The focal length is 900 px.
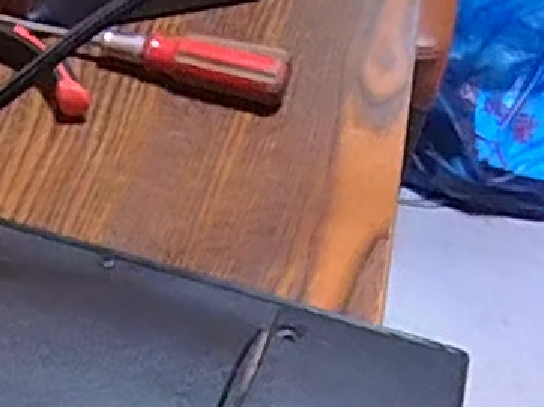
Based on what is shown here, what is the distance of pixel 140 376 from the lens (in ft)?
0.81

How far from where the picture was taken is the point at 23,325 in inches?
10.14

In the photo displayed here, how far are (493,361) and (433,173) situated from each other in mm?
289

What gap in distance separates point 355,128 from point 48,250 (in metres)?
0.15

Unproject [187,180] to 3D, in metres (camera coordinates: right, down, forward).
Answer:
(-0.034, -0.009, 0.360)

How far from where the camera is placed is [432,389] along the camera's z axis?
10.08 inches

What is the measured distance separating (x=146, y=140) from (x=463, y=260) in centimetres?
100.5

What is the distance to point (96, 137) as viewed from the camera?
37.4 centimetres

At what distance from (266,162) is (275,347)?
126 mm

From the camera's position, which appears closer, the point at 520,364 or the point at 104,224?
the point at 104,224

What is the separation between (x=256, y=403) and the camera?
0.24m

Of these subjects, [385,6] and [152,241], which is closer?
[152,241]

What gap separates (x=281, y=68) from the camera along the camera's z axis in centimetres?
38.4

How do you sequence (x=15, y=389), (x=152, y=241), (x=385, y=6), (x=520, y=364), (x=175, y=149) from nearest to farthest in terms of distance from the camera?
(x=15, y=389), (x=152, y=241), (x=175, y=149), (x=385, y=6), (x=520, y=364)

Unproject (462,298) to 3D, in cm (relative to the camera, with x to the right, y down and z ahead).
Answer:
(26.6, 13.3, 129.1)

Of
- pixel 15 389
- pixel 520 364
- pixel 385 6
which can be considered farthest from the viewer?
pixel 520 364

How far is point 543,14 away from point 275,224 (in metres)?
1.03

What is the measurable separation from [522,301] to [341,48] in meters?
0.96

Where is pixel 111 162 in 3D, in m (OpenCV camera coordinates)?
(-0.065, -0.016, 0.364)

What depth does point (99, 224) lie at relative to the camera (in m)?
0.34

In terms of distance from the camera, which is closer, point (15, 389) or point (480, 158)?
point (15, 389)

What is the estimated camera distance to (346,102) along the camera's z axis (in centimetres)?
40.4

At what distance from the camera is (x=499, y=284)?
1.31 meters
